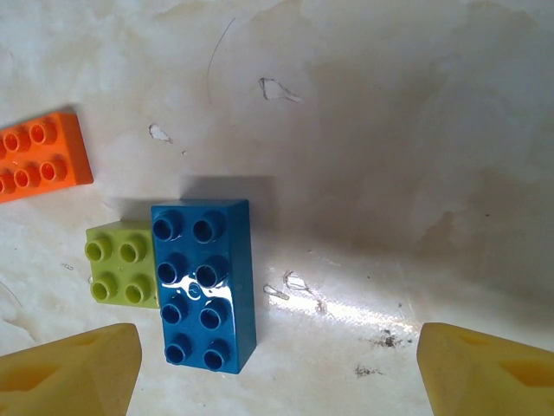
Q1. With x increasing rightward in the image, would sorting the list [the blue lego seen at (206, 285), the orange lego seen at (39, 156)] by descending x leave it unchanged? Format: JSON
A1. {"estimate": "yes"}

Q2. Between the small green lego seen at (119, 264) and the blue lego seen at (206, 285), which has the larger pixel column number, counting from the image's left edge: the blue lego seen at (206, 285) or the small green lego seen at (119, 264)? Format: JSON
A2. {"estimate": "the blue lego"}

